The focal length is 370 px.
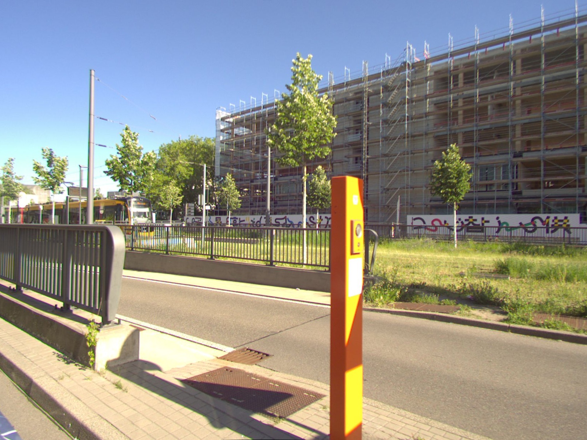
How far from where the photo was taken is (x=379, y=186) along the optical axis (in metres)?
47.6

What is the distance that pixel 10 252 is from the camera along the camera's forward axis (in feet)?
17.8

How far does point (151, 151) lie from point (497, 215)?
1296 inches

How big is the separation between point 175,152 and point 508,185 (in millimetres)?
56558

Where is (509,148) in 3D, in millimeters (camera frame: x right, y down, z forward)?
(24919, -8081, 44114)

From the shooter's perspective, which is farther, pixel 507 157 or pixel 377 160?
pixel 377 160

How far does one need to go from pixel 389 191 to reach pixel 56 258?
148ft

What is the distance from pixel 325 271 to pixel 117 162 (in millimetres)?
11138

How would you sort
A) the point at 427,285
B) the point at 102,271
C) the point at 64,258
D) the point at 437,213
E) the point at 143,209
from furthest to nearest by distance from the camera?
the point at 437,213, the point at 143,209, the point at 102,271, the point at 427,285, the point at 64,258

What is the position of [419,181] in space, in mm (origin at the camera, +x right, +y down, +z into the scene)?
(14891, -4453, 44596)

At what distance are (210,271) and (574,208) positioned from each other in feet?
124

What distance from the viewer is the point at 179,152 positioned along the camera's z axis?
70007 millimetres

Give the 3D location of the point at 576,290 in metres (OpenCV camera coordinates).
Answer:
(6.01, 1.46, 8.23)

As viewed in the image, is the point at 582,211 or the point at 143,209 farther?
the point at 582,211

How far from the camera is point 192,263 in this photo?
11509 mm

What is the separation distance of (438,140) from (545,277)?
1492 inches

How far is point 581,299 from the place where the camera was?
24.9 feet

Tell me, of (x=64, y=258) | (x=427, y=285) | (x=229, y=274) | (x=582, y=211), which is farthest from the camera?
(x=582, y=211)

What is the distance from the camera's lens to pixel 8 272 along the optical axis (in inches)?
214

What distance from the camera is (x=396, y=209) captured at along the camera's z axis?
4625cm

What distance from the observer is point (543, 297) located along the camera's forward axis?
6981 millimetres

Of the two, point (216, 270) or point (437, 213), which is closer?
point (216, 270)

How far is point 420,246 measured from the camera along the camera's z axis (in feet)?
74.5
